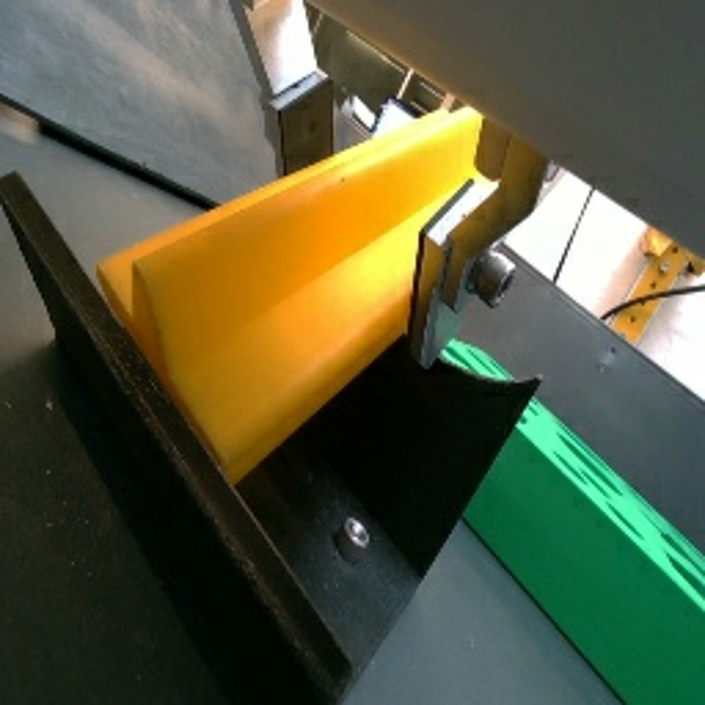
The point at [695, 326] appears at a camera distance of 23 inches.
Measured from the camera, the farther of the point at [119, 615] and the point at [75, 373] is the point at [75, 373].
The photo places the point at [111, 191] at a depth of 10 inches.
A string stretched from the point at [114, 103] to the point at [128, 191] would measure 2 inches.
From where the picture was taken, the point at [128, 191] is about 11 inches away.
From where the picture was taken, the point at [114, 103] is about 12 inches away.
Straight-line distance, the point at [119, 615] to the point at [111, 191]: 9 inches.
